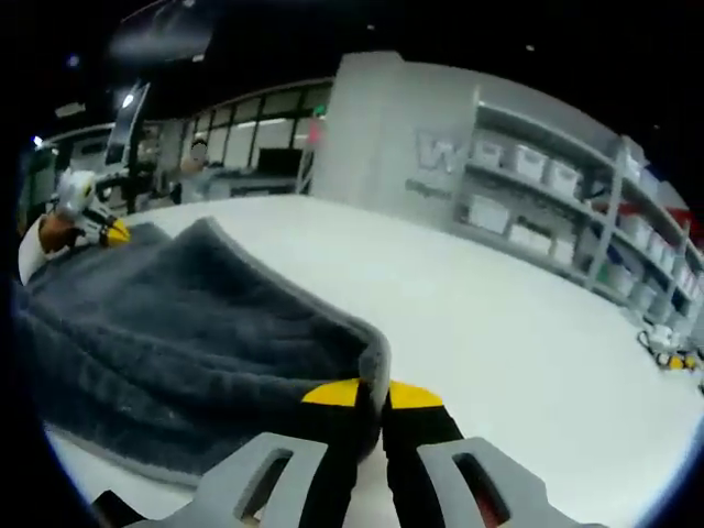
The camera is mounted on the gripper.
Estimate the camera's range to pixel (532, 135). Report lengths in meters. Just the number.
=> 1.50
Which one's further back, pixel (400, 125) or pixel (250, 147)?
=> pixel (250, 147)
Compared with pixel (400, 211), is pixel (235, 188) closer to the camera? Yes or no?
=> yes
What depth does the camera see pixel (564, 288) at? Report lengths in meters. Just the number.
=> 0.51
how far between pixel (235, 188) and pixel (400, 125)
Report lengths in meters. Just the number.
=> 1.89
